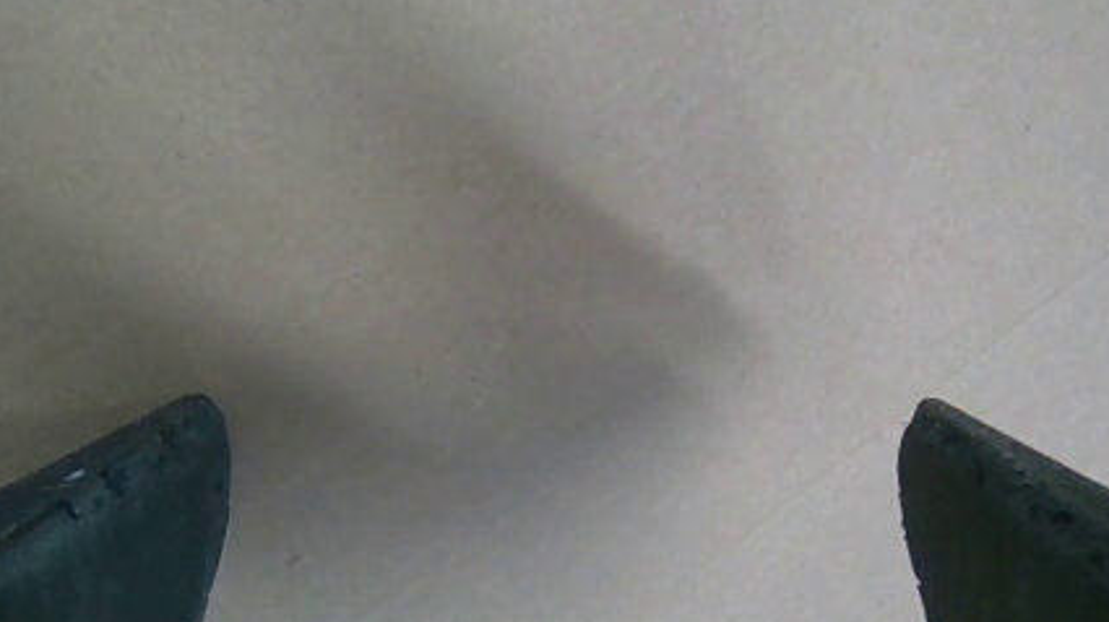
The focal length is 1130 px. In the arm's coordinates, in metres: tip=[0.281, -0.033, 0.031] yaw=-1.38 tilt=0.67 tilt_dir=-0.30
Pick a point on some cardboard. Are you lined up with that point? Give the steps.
Cardboard: pixel (561, 71)
Where the gripper would land if it went straight down: (521, 384)
Error right in the image ~ 0.006 m
Error up in the image ~ 0.045 m
Image right, in the arm's axes = (cos(yaw), sin(yaw)) = (cos(-1.38), sin(-1.38)) = (0.190, -0.982)
Image up, in the arm's axes = (-sin(yaw), cos(yaw)) = (0.982, 0.190)
Move = error right * image right + error up * image up = 0.006 * (0.190, -0.982) + 0.045 * (0.982, 0.190) = (0.045, 0.003) m
New position = tip + move = (0.281, -0.033) + (0.045, 0.003) = (0.326, -0.030) m
Length of the move = sqrt(0.045**2 + 0.003**2) = 0.045 m
Lined up (within 0.02 m)? 0.045 >= 0.02, so no
